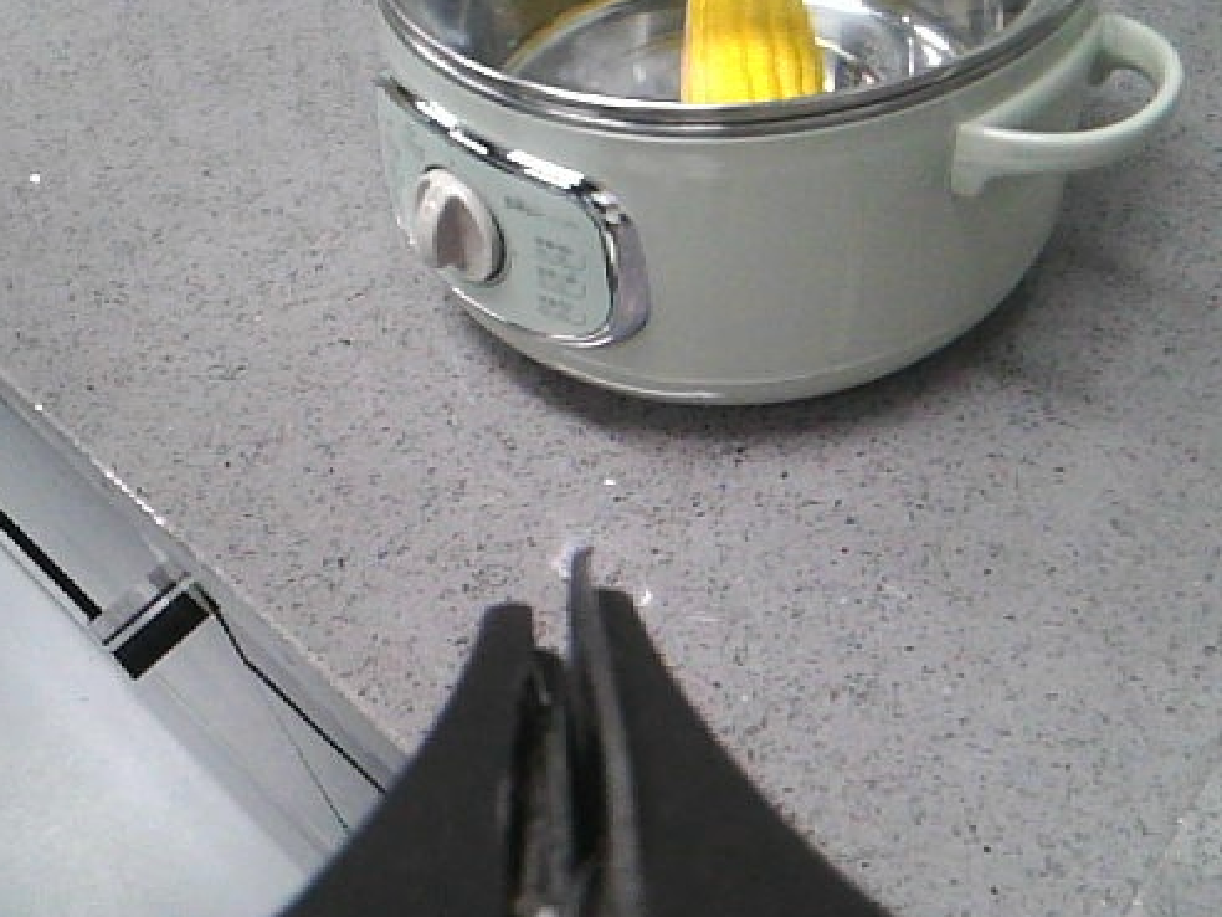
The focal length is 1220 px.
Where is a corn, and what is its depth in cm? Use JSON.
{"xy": [748, 26], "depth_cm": 42.8}
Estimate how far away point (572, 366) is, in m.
0.413
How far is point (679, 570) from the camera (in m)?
0.396
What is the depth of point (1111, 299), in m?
0.453
